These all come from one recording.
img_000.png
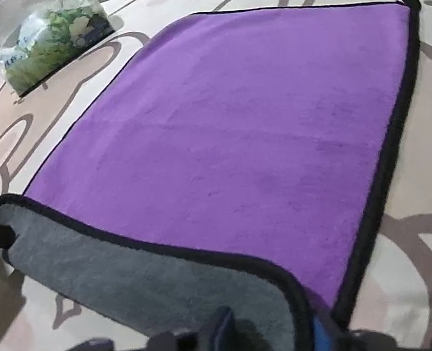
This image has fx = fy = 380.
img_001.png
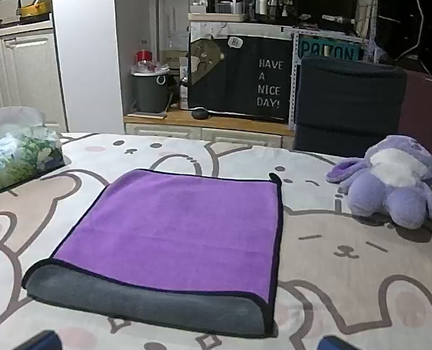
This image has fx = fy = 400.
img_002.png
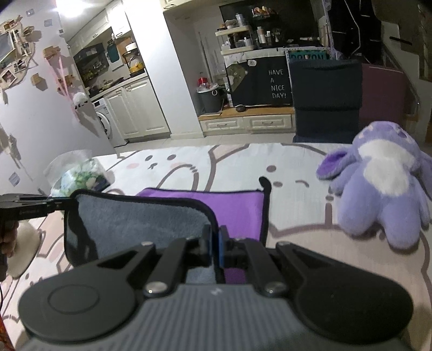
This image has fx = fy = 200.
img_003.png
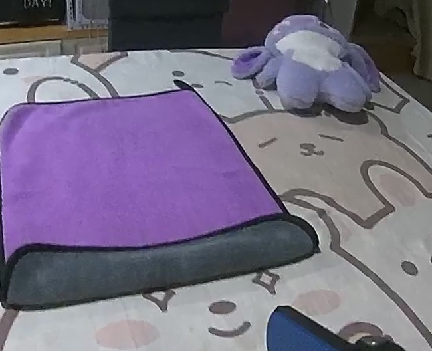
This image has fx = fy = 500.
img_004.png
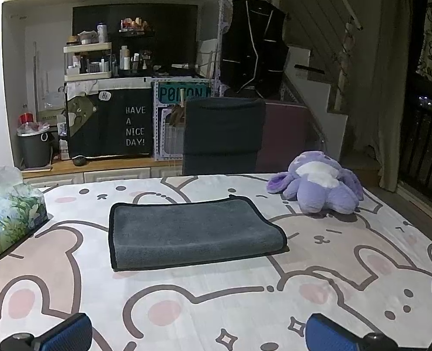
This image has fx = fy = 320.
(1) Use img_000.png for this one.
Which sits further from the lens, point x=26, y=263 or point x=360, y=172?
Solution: Point x=26, y=263.
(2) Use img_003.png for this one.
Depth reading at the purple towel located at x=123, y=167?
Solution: 54.0 cm.
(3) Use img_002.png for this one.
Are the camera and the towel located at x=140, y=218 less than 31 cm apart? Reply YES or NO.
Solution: YES.
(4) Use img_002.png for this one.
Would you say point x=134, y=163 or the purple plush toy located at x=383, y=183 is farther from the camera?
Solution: Point x=134, y=163.
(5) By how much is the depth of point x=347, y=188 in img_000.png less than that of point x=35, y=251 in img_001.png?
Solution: 30.9 cm.
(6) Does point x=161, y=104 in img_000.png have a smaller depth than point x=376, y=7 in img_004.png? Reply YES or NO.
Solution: YES.
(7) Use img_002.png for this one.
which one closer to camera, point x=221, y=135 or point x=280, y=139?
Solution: Point x=280, y=139.
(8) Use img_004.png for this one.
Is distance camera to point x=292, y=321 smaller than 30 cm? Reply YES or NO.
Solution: NO.
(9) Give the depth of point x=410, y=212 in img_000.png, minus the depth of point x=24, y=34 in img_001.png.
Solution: -213.6 cm.
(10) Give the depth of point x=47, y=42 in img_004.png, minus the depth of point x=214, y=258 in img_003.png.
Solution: 168.6 cm.
